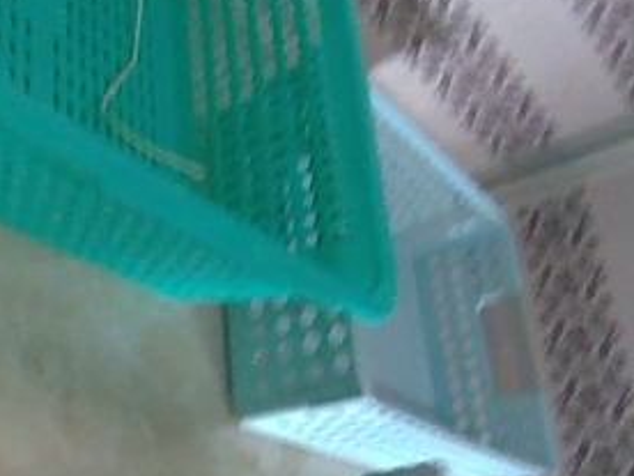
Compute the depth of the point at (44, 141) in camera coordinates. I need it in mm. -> 245
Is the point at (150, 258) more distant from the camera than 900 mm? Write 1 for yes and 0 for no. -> 0
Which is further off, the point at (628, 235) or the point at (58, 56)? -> point at (628, 235)
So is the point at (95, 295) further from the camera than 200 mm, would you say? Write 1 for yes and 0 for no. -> 1
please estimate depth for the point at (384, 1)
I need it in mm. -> 743
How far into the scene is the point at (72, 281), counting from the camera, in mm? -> 391
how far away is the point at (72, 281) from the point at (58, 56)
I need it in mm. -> 113
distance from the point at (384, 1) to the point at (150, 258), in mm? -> 435
